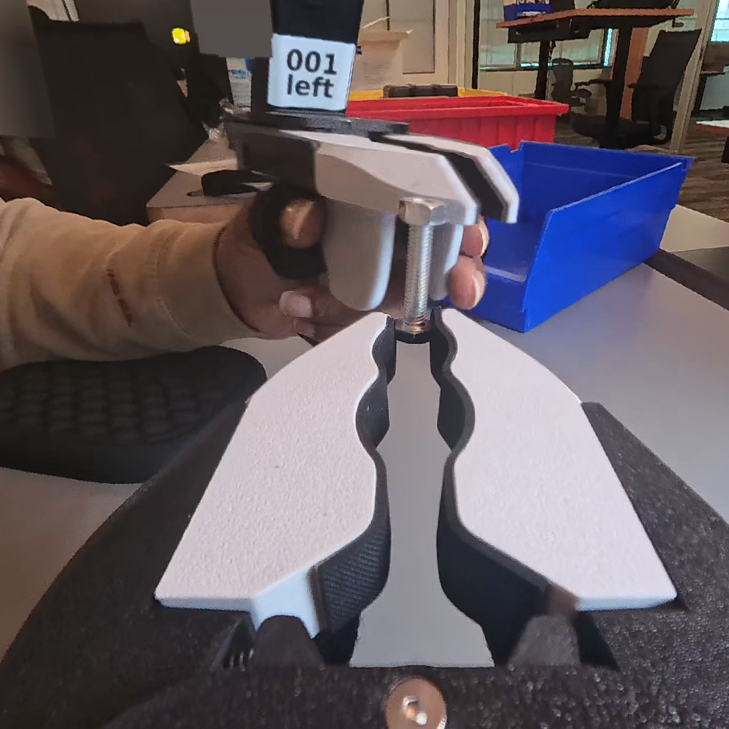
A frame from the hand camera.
| further back: pixel (544, 153) or pixel (228, 378) | pixel (544, 153) |
| distance from camera to pixel (57, 34) (millimetres) | 1129 |
| lens-to-pixel (175, 234) distance (millimetres) | 317 |
| pixel (60, 401) observed depth (millimetres) | 329 |
| pixel (143, 666) depth from viewpoint (millimetres) | 60 |
| pixel (607, 18) distance from viewpoint (millimetres) | 2643 |
